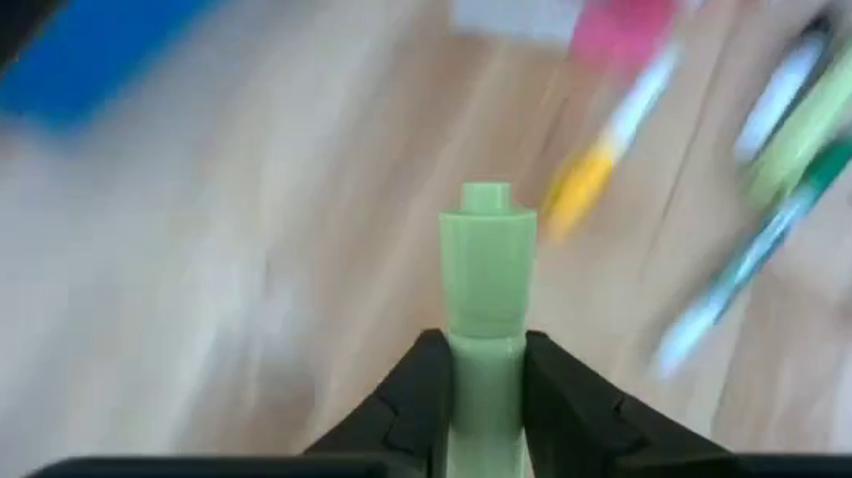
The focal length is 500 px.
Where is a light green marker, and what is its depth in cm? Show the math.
Location: (800, 139)
Endpoints: (818, 80), (850, 104)
Apparent span = √((850 − 818)² + (104 − 80)²) = 40 px
Physical span ≈ 1.6 cm
Distance = focal length × physical span ÷ apparent span = 500 × 1.6 ÷ 40 = 20.0 cm
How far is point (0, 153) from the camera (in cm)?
16.5
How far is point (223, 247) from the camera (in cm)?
16.9
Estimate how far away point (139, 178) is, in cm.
17.0
